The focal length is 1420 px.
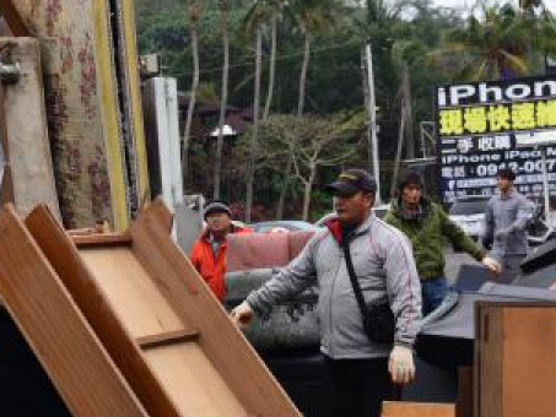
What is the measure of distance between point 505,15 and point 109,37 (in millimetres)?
46325

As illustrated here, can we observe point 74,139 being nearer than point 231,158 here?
Yes

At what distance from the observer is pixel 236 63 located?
2552 inches

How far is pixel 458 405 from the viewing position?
474cm

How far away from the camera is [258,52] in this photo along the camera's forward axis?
172ft

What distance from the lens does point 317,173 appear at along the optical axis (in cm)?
5610

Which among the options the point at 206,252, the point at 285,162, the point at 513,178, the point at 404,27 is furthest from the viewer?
the point at 404,27

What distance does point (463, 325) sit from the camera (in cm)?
577

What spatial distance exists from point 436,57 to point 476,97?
60.3 feet

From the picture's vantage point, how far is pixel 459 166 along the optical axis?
37.4 m

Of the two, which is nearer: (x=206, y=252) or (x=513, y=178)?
(x=206, y=252)

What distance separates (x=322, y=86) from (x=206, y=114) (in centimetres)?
790

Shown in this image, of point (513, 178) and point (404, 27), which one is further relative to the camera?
point (404, 27)

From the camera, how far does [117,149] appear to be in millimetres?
6486

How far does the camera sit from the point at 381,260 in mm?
5908

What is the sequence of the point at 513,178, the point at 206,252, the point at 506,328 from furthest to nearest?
the point at 513,178 > the point at 206,252 > the point at 506,328

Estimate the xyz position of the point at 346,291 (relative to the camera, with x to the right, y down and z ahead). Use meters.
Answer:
(0.28, 0.34, 5.93)

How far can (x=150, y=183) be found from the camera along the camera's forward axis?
6757mm

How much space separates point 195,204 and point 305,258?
1748 millimetres

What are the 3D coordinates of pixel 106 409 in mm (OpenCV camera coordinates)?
(-530, 620, 4343)

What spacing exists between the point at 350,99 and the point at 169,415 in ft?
205

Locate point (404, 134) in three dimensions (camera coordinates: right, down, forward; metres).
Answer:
(5.84, -3.45, 66.77)

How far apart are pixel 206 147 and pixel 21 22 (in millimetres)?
50345
